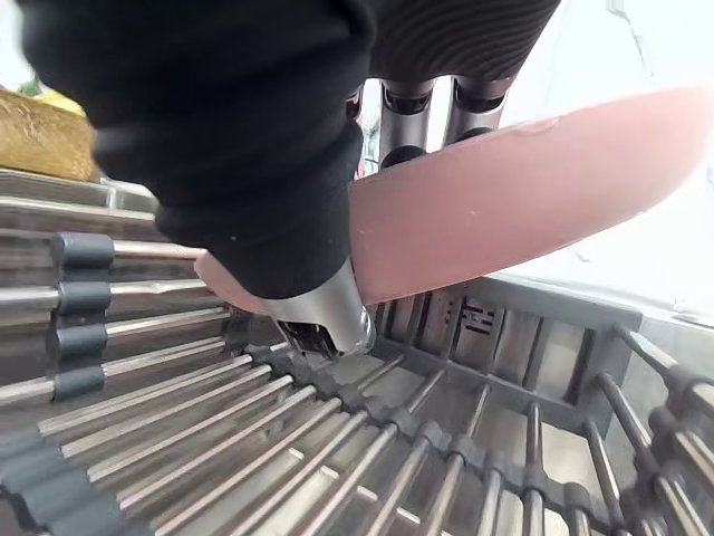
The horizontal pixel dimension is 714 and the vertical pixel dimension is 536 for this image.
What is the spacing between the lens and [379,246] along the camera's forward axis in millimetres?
88

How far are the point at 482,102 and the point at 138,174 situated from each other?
9.5 cm

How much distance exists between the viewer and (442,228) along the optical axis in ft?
0.278

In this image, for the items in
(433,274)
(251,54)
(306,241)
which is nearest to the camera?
(251,54)

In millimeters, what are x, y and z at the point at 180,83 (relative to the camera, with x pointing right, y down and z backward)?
(-21, -24, -41)

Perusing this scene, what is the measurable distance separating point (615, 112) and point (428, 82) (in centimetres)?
5.6

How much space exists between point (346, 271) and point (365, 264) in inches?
0.40

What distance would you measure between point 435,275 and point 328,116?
2.14 inches

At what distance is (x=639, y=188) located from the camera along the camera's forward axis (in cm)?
8.2

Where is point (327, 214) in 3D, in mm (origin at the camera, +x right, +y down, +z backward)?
(-4, -12, -63)

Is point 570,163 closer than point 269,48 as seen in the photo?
No

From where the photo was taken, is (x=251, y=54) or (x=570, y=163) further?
(x=570, y=163)

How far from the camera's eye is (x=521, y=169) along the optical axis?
77mm

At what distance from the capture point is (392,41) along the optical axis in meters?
0.066

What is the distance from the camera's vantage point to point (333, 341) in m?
0.097

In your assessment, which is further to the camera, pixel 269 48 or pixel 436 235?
pixel 436 235

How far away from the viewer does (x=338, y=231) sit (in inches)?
2.71

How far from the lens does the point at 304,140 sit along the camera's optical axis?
0.051 meters

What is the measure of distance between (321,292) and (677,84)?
9.5 centimetres

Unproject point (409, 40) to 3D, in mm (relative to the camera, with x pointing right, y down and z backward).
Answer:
(12, -47, -65)

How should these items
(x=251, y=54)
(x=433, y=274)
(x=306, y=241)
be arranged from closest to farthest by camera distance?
(x=251, y=54) < (x=306, y=241) < (x=433, y=274)

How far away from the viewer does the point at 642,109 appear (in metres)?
0.074

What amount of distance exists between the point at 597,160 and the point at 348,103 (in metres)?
0.060
